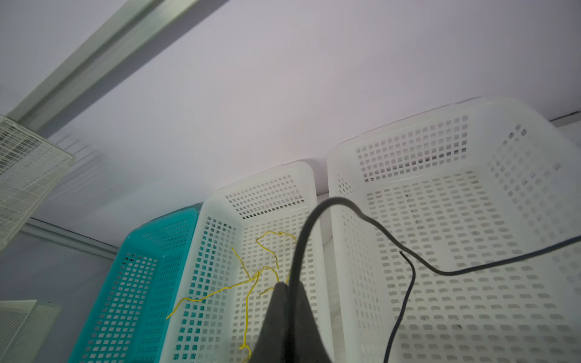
<question>The surface at (x=242, y=304) and the surface at (x=208, y=129): which of them is farther from the lens?
(A) the surface at (x=242, y=304) (B) the surface at (x=208, y=129)</question>
<answer>A</answer>
<question>How far does the surface at (x=261, y=265) lie from the point of view of this shot?
(A) 168.6 cm (B) 338.0 cm (C) 42.0 cm (D) 84.1 cm</question>
<answer>C</answer>
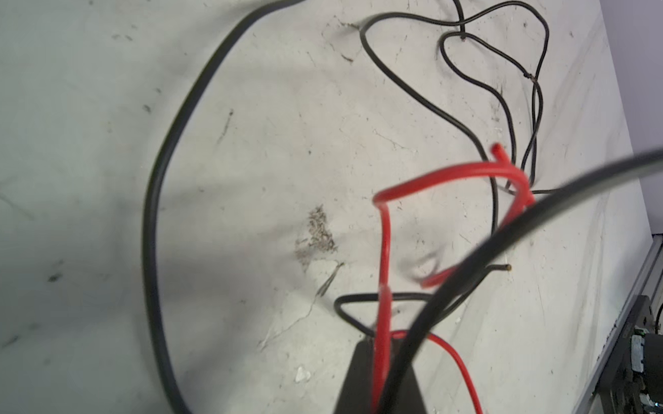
<question>The surface at (x=527, y=143) and the surface at (x=609, y=285): which of them is farther from the lens?
(A) the surface at (x=527, y=143) (B) the surface at (x=609, y=285)</question>
<answer>B</answer>
<question>How far does the surface at (x=143, y=366) lie from the point of view of this shot?
(A) 2.5 cm (B) 10.7 cm (C) 4.0 cm (D) 6.6 cm</question>
<answer>B</answer>
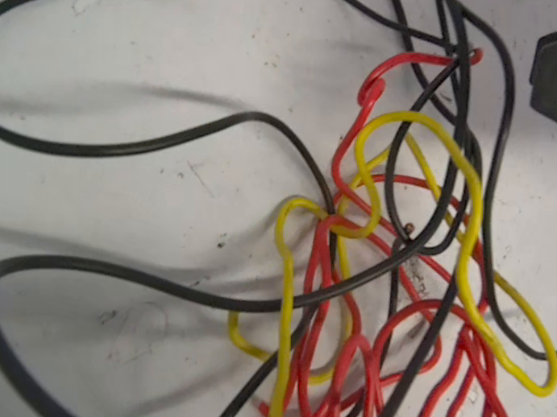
<question>The surface at (x=96, y=193) and the surface at (x=554, y=359): which of them is farther from the lens?
(A) the surface at (x=554, y=359) (B) the surface at (x=96, y=193)</question>
<answer>A</answer>
<question>How far does the surface at (x=85, y=212) lie from the point of view of this shot?
(A) 28.4 cm (B) 14.8 cm</question>
<answer>B</answer>
